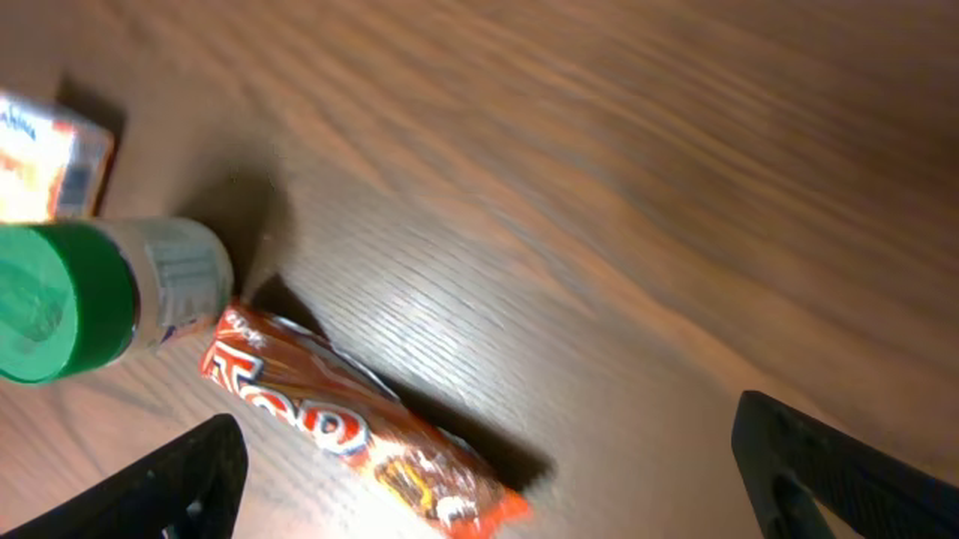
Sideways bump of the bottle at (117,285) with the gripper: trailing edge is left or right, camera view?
Right.
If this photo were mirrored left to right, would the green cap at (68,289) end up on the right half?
Yes.
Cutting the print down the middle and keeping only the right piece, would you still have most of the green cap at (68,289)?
No.
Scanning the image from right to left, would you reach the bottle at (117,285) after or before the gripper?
After.
